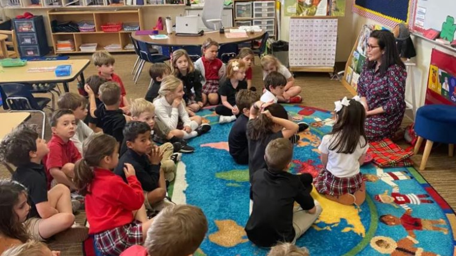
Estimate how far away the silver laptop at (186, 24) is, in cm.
568.0
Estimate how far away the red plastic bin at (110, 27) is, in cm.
741.4
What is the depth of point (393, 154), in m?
3.406
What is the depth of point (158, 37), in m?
5.535
